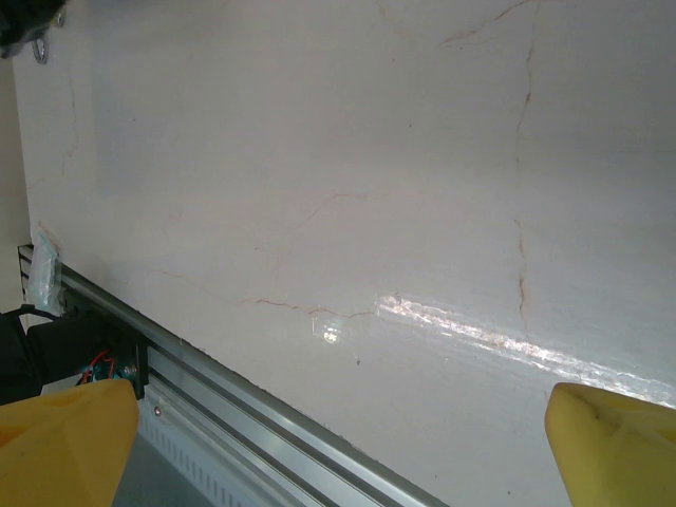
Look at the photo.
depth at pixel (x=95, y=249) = 452 mm
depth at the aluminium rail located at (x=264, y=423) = 297 mm
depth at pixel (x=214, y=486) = 355 mm
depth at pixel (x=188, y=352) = 353 mm
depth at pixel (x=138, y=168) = 362 mm
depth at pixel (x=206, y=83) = 284 mm
